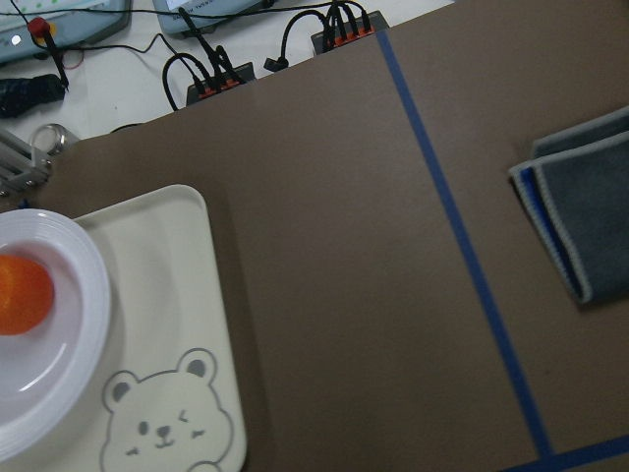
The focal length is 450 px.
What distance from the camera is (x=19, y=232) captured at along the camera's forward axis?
1.472 ft

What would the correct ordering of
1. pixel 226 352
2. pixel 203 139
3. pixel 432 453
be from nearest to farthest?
pixel 432 453, pixel 226 352, pixel 203 139

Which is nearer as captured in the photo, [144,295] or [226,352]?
[226,352]

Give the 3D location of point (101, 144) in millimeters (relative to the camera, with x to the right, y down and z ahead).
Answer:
(-223, -94, 473)

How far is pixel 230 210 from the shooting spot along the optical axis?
423 millimetres

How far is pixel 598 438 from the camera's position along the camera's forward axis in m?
0.317

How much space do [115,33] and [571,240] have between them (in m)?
0.661

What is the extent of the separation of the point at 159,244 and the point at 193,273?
1.83 inches

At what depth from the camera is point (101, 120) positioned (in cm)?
62.2

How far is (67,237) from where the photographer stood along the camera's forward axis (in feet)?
1.450

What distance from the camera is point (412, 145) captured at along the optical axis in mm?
410

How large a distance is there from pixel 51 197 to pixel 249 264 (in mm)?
229

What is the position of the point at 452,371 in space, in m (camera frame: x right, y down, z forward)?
(0.104, 0.104, 0.347)

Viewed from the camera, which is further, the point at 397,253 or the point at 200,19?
the point at 200,19

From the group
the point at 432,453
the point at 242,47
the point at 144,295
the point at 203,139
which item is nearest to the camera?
the point at 432,453

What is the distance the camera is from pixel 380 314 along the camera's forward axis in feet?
1.212

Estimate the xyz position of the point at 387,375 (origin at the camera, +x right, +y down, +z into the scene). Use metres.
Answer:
(0.056, 0.110, 0.355)

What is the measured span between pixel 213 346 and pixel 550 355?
26.5 cm

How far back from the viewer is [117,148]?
467mm

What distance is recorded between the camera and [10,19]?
67.9cm

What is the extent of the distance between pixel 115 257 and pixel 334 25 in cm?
35.9

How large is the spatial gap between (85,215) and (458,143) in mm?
361

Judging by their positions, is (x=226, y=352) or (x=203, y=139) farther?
(x=203, y=139)
